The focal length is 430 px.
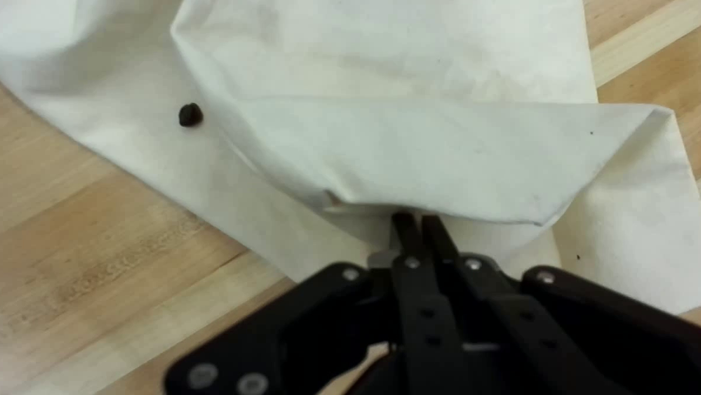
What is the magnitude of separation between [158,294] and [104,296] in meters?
0.029

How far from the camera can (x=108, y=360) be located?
0.248 metres

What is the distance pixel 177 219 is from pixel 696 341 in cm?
23.3

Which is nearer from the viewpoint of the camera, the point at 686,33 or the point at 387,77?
the point at 387,77

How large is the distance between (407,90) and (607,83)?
0.521 feet

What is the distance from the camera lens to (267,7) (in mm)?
235

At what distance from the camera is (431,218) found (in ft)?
0.538

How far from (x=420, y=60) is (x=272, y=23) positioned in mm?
87

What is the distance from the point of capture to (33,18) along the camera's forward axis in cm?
21.6

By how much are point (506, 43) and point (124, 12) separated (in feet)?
0.716

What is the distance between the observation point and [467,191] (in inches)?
6.69

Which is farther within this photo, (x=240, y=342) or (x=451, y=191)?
(x=451, y=191)

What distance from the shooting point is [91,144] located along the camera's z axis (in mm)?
230

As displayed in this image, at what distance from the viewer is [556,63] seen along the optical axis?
0.274 metres

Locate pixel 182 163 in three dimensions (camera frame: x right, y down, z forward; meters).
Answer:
(-0.095, -0.019, 0.243)

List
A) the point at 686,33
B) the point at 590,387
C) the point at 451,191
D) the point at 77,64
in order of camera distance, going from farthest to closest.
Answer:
the point at 686,33 → the point at 77,64 → the point at 451,191 → the point at 590,387

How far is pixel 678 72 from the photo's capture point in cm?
32.3

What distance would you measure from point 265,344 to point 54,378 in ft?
0.741

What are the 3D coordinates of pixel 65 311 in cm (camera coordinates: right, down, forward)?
(-16.0, 6.4, 23.9)

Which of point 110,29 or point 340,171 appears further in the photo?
point 110,29

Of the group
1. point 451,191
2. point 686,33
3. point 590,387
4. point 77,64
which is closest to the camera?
point 590,387

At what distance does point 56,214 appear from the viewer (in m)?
0.231

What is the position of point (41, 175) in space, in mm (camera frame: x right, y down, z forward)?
(-166, -12, 227)
